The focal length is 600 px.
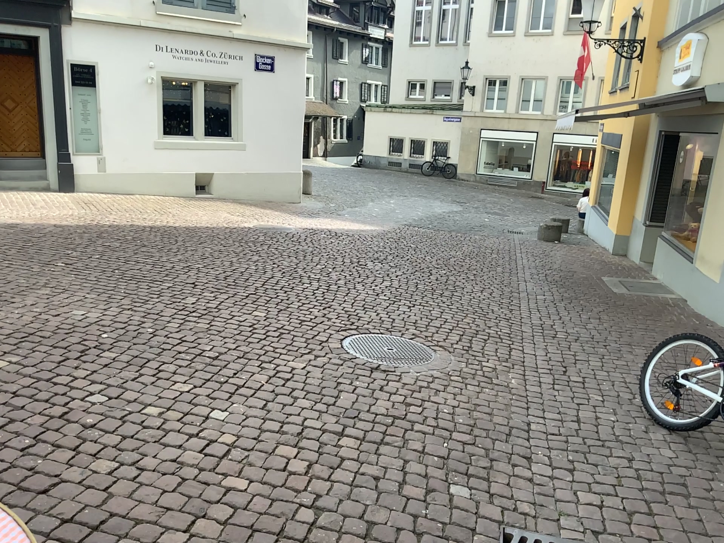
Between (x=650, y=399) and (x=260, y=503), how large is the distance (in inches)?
102

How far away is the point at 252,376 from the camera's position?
12.1 ft

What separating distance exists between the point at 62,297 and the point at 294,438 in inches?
109

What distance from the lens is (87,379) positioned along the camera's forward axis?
3.35 m

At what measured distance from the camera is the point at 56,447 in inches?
104

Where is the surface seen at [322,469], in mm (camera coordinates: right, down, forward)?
(-153, 896, 2732)

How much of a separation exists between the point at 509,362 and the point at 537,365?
22cm

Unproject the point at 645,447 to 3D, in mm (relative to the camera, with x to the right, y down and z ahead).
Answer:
(1603, 972, 3344)

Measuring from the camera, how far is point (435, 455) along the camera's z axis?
301 centimetres

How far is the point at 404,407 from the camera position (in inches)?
139

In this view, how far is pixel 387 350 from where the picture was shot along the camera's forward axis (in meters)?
4.43

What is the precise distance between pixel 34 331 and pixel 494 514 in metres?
3.11

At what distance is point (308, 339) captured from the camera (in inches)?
176

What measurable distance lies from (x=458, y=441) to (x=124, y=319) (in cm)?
260

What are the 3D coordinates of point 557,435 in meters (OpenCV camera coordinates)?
(1.14, 0.93, 3.42)

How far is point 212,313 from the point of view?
4.79 meters

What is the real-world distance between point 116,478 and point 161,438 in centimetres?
36

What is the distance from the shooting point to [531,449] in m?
3.22
